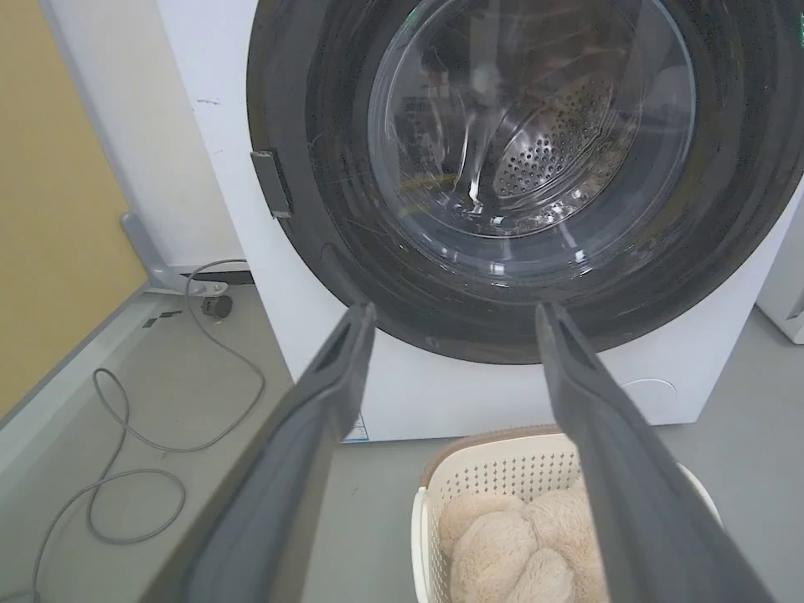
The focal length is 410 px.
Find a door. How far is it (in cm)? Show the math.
Position in the image: (735, 168)
Edge pixels: (280, 182), (797, 182)
Size in pixels = 797 - 280 = 517 px
Actual size ≈ 47.7 cm
Distance from the camera = focal length · actual size / size in pixels = 410 · 47.7 / 517 = 37.8 cm
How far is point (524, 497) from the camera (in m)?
0.569
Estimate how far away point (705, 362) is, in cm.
57.3
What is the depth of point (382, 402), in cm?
59.8
